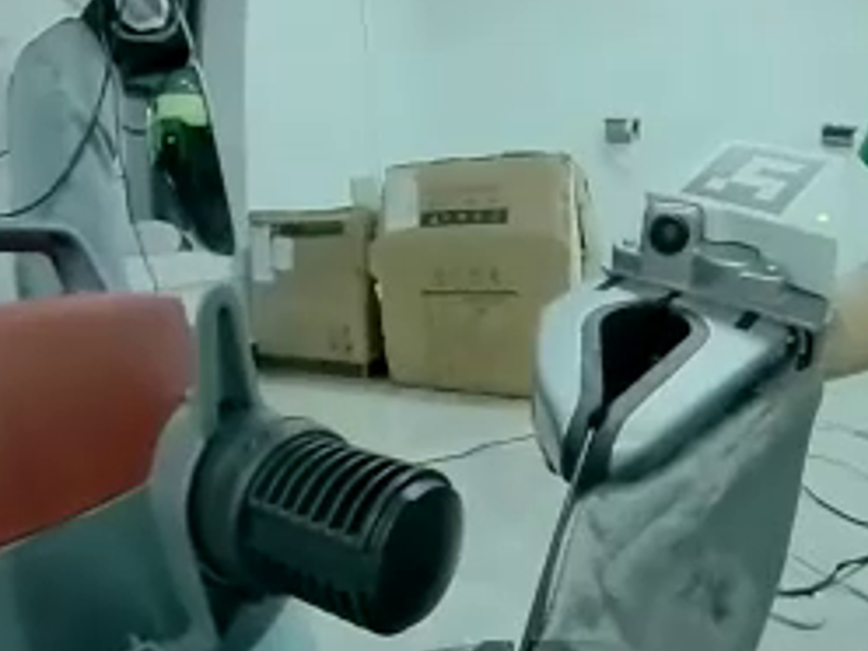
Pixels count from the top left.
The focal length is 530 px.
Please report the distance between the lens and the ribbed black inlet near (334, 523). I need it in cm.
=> 13.5
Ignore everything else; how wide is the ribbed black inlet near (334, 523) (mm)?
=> 47
